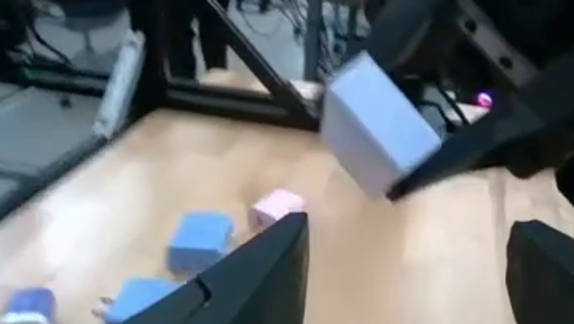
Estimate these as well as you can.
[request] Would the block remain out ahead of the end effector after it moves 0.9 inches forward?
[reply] Yes
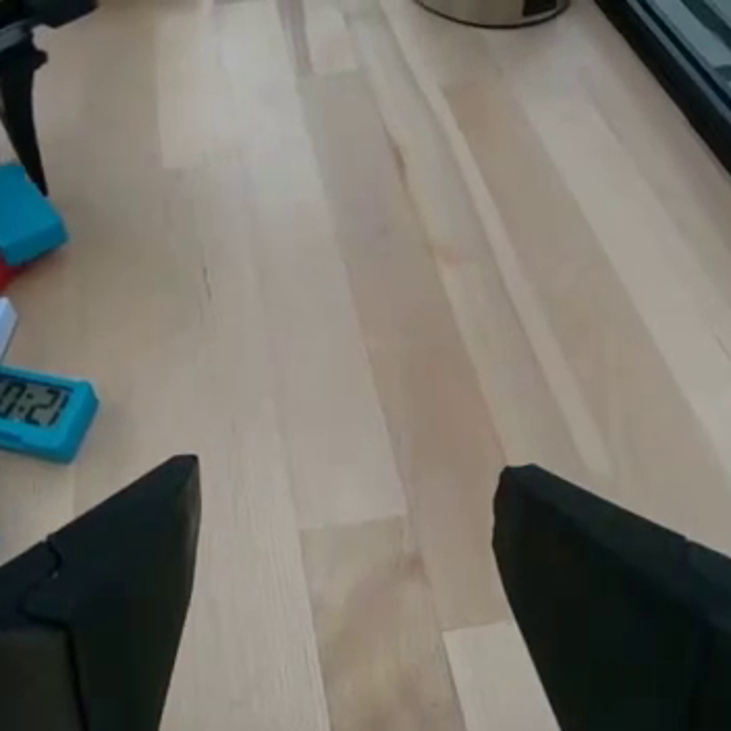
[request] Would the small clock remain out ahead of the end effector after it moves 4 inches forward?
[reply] Yes
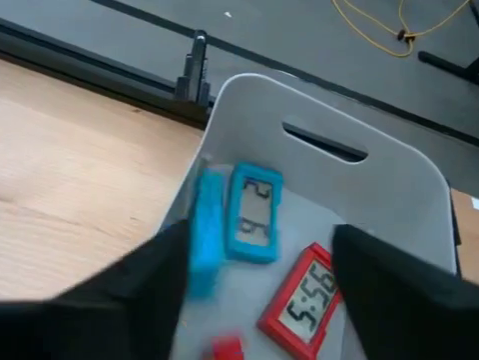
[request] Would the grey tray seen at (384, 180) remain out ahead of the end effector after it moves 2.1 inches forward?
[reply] Yes
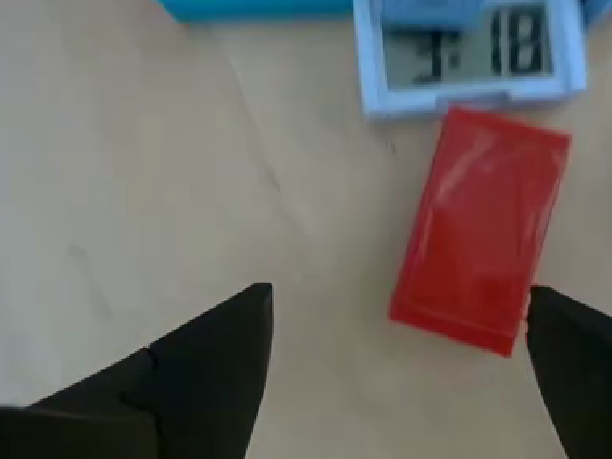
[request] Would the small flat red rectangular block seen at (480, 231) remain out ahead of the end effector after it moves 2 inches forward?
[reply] No
